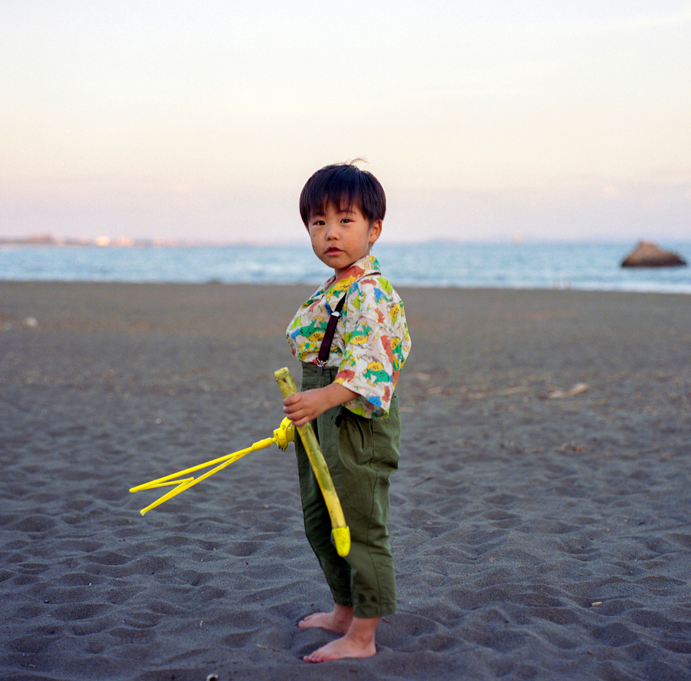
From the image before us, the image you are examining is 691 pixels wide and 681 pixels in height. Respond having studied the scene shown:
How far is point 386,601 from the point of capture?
2.18m

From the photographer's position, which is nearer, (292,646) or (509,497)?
(292,646)

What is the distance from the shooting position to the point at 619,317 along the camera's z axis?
15125mm

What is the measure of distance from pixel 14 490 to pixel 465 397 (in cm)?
459

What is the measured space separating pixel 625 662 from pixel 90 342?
10.3m

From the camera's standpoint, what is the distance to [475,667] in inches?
88.7

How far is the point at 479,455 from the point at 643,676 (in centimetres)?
291

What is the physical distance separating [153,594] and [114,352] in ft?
25.6

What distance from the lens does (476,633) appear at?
2510 millimetres

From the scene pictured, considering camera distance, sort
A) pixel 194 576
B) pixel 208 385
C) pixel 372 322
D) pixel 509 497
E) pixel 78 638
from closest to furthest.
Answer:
1. pixel 372 322
2. pixel 78 638
3. pixel 194 576
4. pixel 509 497
5. pixel 208 385

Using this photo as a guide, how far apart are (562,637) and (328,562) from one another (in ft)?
3.07

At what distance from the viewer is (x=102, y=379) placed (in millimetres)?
8094

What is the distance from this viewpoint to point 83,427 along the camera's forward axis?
5.84 m

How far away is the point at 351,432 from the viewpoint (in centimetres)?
219

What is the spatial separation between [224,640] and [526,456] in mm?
3232

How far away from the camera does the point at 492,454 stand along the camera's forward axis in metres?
5.17

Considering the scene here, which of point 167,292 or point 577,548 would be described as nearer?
point 577,548

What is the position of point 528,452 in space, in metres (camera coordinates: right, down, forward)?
(1.42, 0.87, 5.21)

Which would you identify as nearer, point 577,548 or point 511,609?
point 511,609

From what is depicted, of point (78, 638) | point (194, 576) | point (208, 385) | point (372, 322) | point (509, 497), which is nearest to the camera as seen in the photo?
point (372, 322)

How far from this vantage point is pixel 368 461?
7.24 feet

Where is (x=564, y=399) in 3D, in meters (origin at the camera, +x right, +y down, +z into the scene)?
(2.30, 0.62, 7.04)

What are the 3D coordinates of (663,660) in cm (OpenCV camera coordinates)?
(111, 111, 233)
